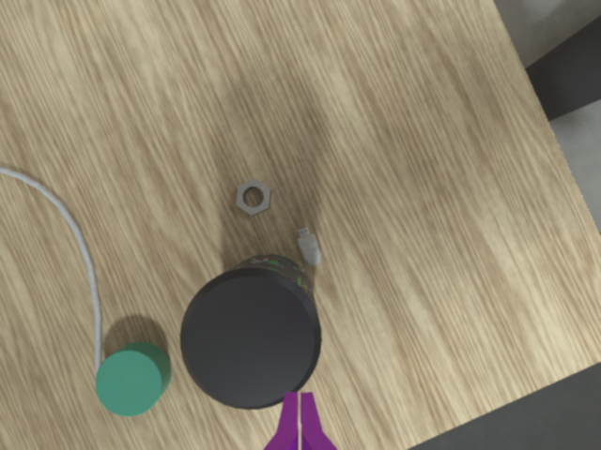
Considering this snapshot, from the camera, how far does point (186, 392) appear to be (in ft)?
0.94

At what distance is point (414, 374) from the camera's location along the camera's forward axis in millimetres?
286

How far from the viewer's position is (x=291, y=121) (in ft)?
0.94

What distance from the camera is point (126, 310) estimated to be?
0.937 feet

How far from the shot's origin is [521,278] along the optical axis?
0.941 feet

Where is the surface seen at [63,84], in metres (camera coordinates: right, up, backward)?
(-0.197, 0.117, -0.287)

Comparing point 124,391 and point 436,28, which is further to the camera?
point 436,28

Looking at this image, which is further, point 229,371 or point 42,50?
point 42,50

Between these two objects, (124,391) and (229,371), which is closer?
(229,371)

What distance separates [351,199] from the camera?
0.29m

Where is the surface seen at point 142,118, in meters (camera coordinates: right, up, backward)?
(-0.131, 0.089, -0.287)

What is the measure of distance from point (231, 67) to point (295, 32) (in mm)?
61

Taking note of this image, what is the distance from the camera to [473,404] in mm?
286

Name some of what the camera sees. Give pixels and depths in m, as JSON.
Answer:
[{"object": "nut", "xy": [244, 191], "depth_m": 0.275}, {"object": "cylinder", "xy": [132, 379], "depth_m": 0.264}, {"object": "can", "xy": [253, 333], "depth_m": 0.176}, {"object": "plug", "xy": [309, 247], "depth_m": 0.280}]

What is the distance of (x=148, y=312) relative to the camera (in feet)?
0.94

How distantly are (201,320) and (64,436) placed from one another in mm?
219

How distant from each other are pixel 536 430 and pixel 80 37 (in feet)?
4.92

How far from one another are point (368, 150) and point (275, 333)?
0.18 meters
